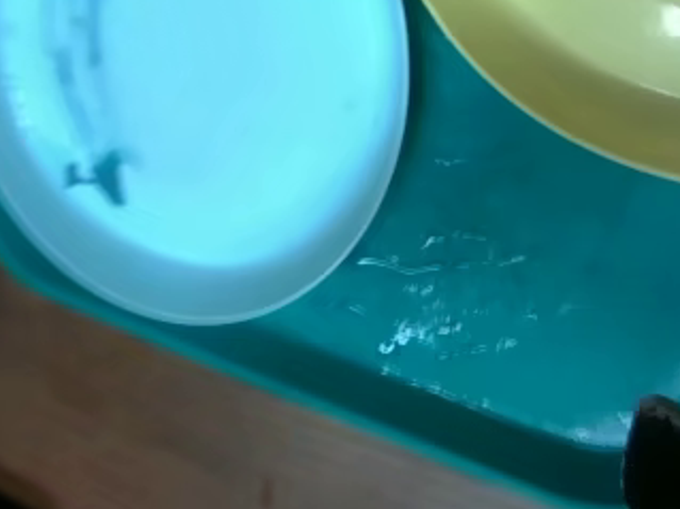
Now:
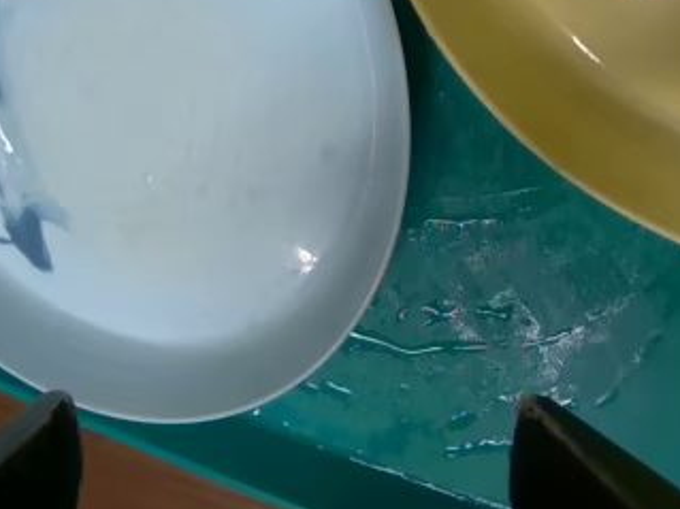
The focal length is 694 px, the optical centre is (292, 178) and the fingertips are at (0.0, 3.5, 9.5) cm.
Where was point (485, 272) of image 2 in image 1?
[465, 204]
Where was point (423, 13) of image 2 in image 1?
out of view
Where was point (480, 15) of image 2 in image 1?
out of view
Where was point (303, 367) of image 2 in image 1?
[317, 274]
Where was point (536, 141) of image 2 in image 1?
[506, 88]
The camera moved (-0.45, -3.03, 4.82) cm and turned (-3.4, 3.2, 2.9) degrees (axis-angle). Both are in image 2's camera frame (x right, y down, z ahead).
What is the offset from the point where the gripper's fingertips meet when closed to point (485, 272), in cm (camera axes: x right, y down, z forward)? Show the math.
Match in image 1: (465, 204)
Lens distortion: small
Without the rotation = (465, 204) rotated by (3.4, -3.2, -2.9) degrees = (424, 155)
Disparity in y = 155 - 272 = -117 px
Pixels from centre = 155 - 178 = -23 px
Depth = (focal length × move down - pixels from centre × move ahead) / disparity = (694 × (-3.03) - (-23) × 4.82) / (-117) = (-2102.82 - (-110.86)) / (-117) = -1991.96 / (-117) = 17.0 cm
Right of the camera = (x - centre x) × depth / focal length = (485 - 292) × 17.0 / 694 = 4.7 cm
Down from the camera = (y - centre y) × depth / focal length = (272 - 178) × 17.0 / 694 = 2.3 cm
From the fingertips = (right, down, depth) - fingertips = (4.7, 2.3, 17.0) - (0.0, 3.5, 9.5) = (4.7, -1.2, 7.5) cm
Is that point where the fingertips would close? no
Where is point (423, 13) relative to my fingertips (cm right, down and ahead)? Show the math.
Match in image 1: out of view, so can't triangulate
Estimated depth ≈ 12.4 cm
Right of the camera = (x - centre x) × depth / focal length = (423 - 292) × 12.4 / 694 = 2.3 cm
Down from the camera = (y - centre y) × depth / focal length = (13 - 178) × 12.4 / 694 = -2.9 cm
From the fingertips = (right, down, depth) - fingertips = (2.3, -2.9, 12.4) - (0.0, 3.5, 9.5) = (2.3, -6.4, 2.9) cm
Is that point where the fingertips would close? no
